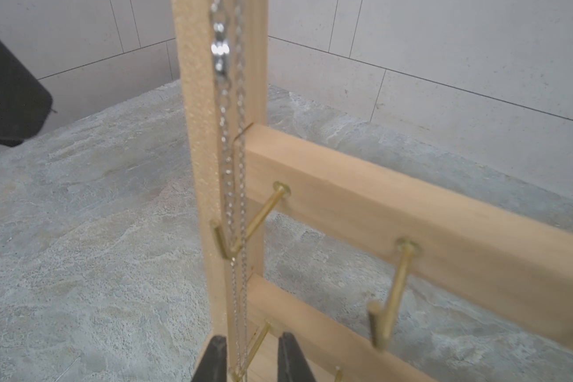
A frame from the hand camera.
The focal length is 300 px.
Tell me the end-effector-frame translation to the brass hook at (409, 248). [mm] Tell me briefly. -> It's 42 mm to the right, 36 mm up and 1 mm forward.
